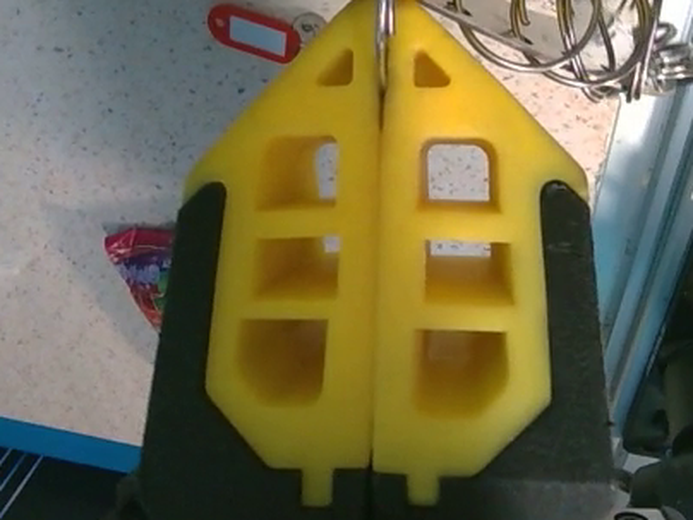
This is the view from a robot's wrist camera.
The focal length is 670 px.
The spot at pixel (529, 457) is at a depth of 7.5 cm.
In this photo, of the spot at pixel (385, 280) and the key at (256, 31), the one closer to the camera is the spot at pixel (385, 280).
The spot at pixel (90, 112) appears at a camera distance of 39.4 cm.
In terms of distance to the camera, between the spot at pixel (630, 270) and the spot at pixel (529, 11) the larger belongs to the spot at pixel (630, 270).
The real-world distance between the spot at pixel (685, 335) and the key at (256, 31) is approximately 28.4 cm.
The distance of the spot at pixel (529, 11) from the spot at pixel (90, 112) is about 25.5 cm.
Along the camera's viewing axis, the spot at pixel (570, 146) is 32.4 cm out.
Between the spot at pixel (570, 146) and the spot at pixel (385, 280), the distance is 27.2 cm.
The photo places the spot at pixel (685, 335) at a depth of 36.7 cm.
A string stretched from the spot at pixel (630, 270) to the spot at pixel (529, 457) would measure 32.7 cm.
